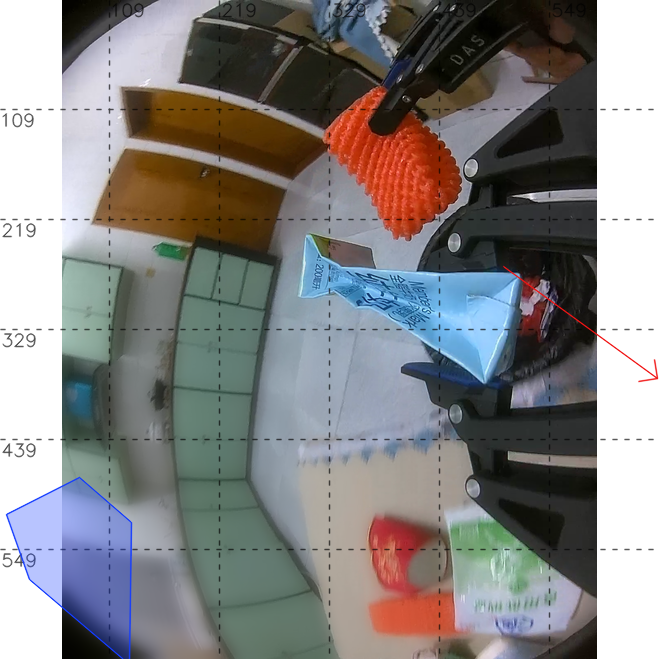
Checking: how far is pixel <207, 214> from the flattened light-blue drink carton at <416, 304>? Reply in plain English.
I'd say 8.6 feet.
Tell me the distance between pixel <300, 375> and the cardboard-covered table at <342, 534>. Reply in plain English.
Close to 4.1 feet.
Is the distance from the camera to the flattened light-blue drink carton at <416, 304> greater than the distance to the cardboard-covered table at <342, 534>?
No
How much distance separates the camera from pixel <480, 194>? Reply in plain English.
Its depth is about 0.2 feet.
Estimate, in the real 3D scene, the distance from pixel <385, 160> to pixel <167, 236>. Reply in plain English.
~8.3 feet
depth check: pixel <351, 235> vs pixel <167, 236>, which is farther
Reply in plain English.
Pixel <167, 236> is more distant.
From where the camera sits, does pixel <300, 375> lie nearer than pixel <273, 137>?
Yes
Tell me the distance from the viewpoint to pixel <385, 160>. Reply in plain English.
0.5 feet from the camera.
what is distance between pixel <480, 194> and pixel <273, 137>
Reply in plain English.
Roughly 8.6 feet.
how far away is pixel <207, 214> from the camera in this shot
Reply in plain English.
It's 6.7 feet away.
